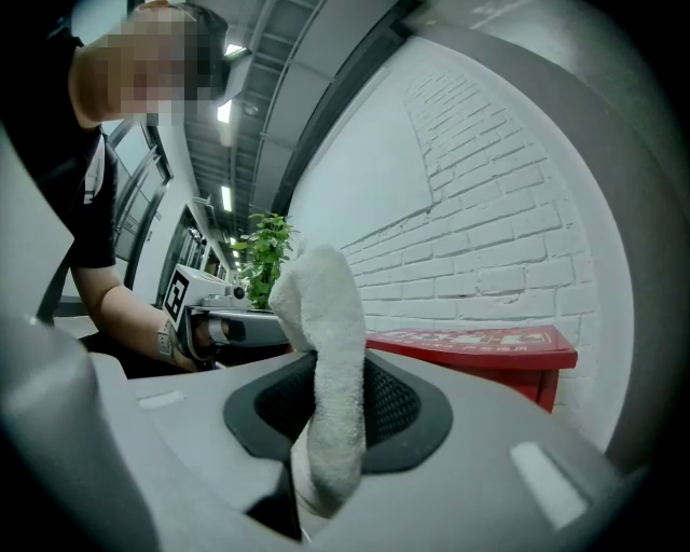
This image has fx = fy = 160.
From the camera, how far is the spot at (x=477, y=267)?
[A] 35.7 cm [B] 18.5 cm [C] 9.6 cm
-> A
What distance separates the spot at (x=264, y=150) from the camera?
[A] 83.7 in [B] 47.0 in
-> A
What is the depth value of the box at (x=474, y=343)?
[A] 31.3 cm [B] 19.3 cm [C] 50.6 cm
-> B
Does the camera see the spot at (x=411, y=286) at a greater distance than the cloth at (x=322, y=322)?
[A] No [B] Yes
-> B
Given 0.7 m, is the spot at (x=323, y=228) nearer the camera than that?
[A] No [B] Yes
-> A
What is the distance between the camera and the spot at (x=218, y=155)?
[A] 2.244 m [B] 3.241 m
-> A
